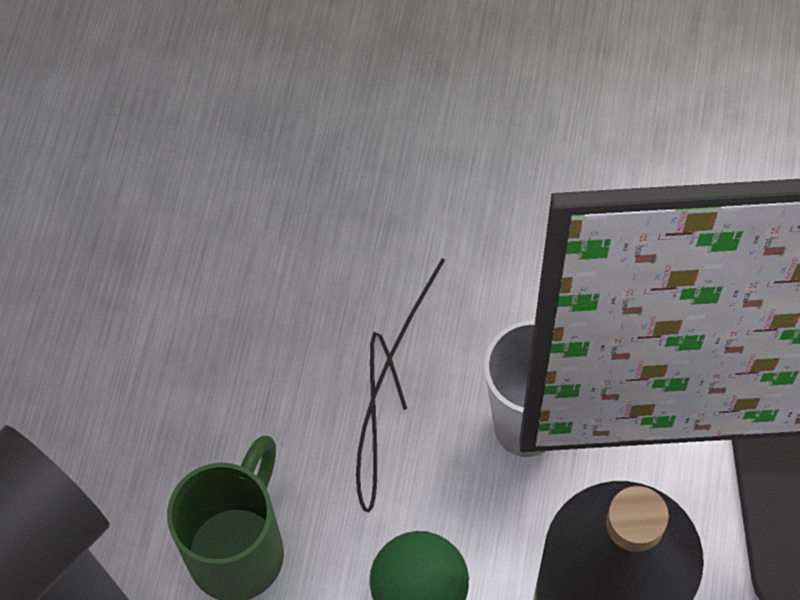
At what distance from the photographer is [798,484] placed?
1.200 m

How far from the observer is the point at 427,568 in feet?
3.684

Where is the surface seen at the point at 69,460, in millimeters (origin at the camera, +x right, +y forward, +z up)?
(-234, 1228, -114)

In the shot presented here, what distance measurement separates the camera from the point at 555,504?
47.55 inches

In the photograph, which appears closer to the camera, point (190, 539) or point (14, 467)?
point (14, 467)

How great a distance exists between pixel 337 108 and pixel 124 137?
0.543ft

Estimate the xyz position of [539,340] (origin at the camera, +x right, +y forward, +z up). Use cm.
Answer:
(7.4, 91.3, -2.1)

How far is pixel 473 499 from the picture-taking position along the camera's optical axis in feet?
3.971

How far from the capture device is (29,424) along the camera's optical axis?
124.0cm

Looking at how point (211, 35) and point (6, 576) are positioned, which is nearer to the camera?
point (6, 576)

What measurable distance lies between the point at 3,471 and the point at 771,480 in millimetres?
713

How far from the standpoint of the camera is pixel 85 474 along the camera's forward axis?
1223 mm

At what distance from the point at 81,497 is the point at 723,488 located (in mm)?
686

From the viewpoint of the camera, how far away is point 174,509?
3.671ft

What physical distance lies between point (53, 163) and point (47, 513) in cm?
75.0

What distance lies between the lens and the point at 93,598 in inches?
26.19

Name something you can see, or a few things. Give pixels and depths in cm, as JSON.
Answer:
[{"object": "ball", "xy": [419, 569], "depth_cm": 112.2}]
